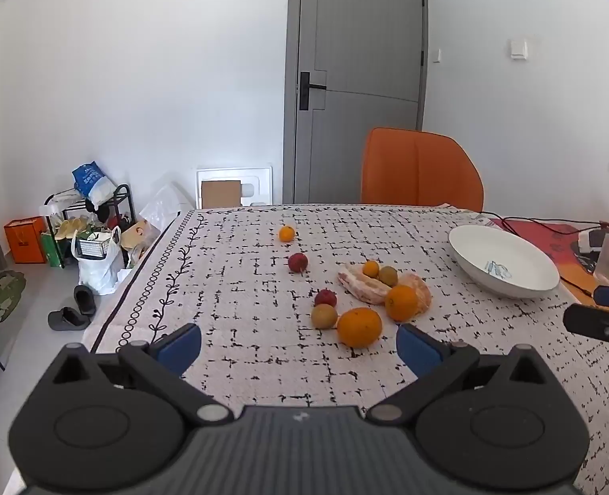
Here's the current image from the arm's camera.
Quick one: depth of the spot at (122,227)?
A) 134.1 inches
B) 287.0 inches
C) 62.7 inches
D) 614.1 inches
C) 62.7 inches

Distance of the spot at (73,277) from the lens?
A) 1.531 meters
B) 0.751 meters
A) 1.531 meters

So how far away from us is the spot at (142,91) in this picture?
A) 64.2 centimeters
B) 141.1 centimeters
B) 141.1 centimeters

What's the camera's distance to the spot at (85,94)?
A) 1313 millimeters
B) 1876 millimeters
A) 1313 millimeters

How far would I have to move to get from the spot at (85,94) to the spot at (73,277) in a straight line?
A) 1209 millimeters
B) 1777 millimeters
A) 1209 millimeters

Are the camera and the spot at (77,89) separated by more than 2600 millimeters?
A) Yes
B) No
B) No

